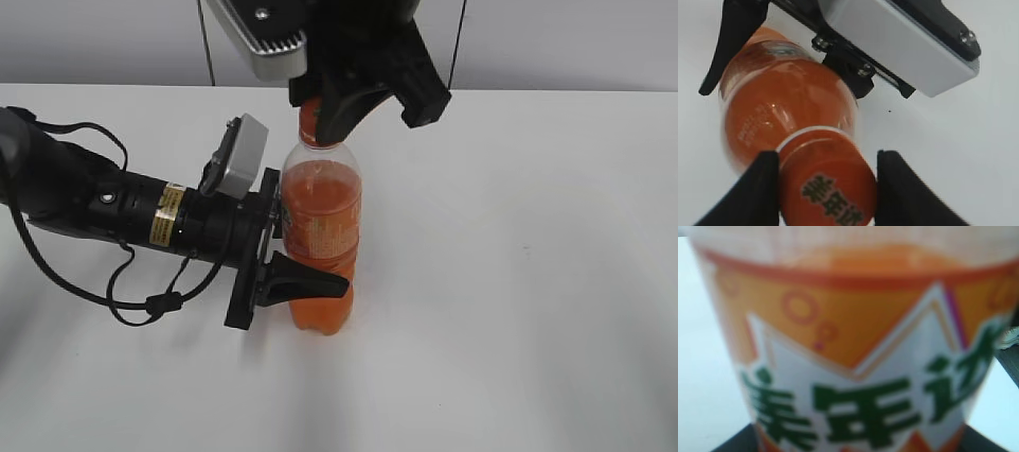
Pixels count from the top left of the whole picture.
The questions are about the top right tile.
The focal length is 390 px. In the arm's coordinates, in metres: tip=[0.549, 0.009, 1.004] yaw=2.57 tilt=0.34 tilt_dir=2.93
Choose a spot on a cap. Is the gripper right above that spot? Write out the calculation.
Cap: pixel (827, 195)
Where the gripper would land: (829, 183)
Gap right in the image: about -0.004 m
Gap up in the image: about 0.002 m
Image right, in the arm's axes = (cos(yaw), sin(yaw)) = (cos(2.57), sin(2.57)) = (-0.841, 0.541)
Image up, in the arm's axes = (-sin(yaw), cos(yaw)) = (-0.541, -0.841)
Move = gap right * image right + gap up * image up = -0.004 * (-0.841, 0.541) + 0.002 * (-0.541, -0.841) = (0.002, -0.004) m
New position = tip + move = (0.549, 0.009) + (0.002, -0.004) = (0.551, 0.005) m
Distance to move = sqrt(0.002^2 + (-0.004)^2) = 0.004 m
Lined up (within 0.02 m)? 0.004 < 0.02, so yes
